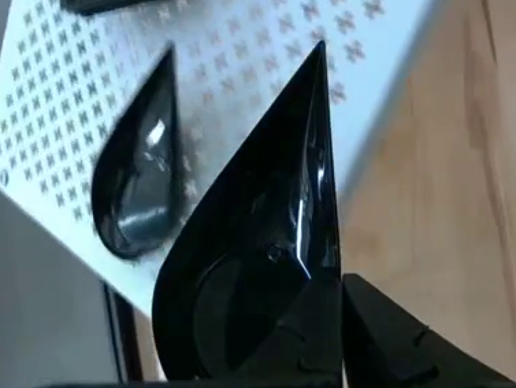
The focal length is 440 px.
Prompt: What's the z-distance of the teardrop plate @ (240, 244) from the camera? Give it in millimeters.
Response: roughly 129 mm

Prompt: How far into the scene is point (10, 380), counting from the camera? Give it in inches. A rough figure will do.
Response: roughly 89 in

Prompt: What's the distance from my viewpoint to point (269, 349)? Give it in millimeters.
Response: roughly 66 mm

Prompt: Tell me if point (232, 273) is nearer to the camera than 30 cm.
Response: yes

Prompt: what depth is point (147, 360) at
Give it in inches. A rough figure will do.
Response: roughly 18 in

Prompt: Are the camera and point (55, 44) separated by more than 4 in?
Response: yes

